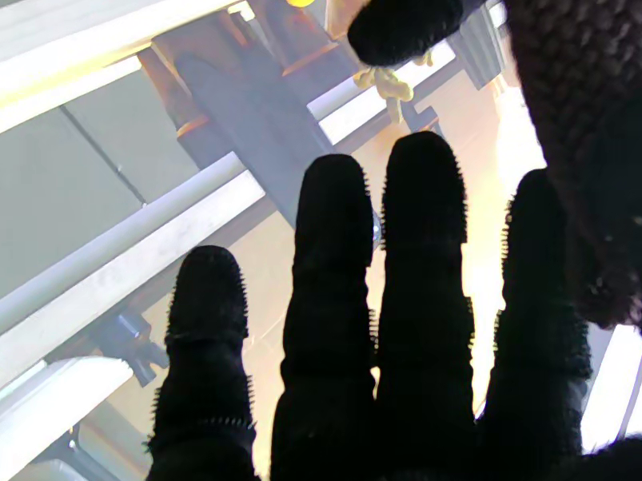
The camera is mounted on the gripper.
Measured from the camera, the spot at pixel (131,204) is 14.0 in away.
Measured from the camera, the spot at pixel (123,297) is 13.7 in away.
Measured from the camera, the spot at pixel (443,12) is 4.6 in away.
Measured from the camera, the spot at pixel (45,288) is 12.9 in away.
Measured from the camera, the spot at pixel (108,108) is 14.0 in away.
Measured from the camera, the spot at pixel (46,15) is 13.5 in away.
